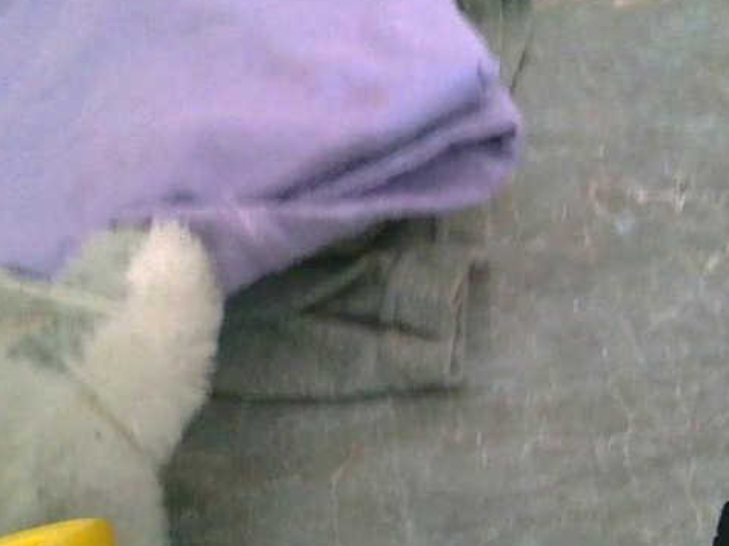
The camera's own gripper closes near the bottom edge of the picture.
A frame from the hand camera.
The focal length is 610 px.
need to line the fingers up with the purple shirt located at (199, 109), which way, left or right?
left
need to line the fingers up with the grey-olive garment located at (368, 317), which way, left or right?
left
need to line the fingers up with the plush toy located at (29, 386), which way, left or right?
left
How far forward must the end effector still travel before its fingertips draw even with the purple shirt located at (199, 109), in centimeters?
~11.1 centimeters
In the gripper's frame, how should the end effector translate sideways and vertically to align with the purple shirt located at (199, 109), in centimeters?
left by 6.3 centimeters / up by 4.8 centimeters
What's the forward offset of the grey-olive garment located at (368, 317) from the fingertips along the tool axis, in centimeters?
~9.7 centimeters
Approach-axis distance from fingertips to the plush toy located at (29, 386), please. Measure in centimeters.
~2.2 centimeters
